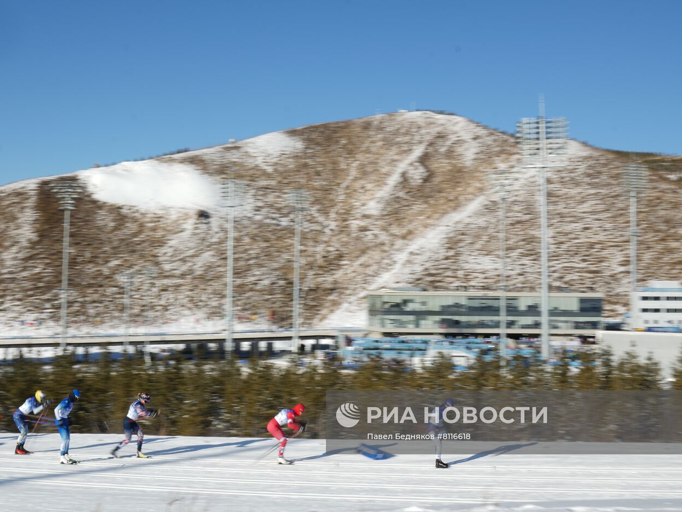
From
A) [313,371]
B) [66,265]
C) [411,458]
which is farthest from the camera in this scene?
[66,265]

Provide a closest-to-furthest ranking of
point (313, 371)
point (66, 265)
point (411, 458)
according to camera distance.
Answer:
point (411, 458) → point (313, 371) → point (66, 265)

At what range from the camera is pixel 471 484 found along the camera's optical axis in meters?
15.0

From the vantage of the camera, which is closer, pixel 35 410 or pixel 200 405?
pixel 35 410

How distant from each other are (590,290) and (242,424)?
222 feet

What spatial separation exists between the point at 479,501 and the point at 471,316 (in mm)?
54617

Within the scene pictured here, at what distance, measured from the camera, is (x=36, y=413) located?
17.2 meters

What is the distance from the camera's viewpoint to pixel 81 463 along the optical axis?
16.9 meters

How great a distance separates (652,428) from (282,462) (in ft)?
35.7

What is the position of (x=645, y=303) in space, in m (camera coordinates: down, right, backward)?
(4.50, 28.82, -60.92)

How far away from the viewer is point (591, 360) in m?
20.5

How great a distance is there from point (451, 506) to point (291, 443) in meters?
7.15

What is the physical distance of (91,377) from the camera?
21.6 metres

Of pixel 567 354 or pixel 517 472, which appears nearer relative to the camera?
pixel 517 472

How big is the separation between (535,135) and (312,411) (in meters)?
23.5

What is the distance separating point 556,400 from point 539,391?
0.55 m

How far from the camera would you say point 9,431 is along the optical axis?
72.0 feet

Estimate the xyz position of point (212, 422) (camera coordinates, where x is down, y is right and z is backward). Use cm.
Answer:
(547, -421, -2073)

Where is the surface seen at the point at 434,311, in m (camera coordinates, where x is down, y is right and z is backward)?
(5.83, 9.89, -67.38)

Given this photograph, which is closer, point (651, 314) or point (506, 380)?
point (506, 380)

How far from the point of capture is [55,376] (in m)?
21.8

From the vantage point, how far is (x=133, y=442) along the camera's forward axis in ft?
61.9

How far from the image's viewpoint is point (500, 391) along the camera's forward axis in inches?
752
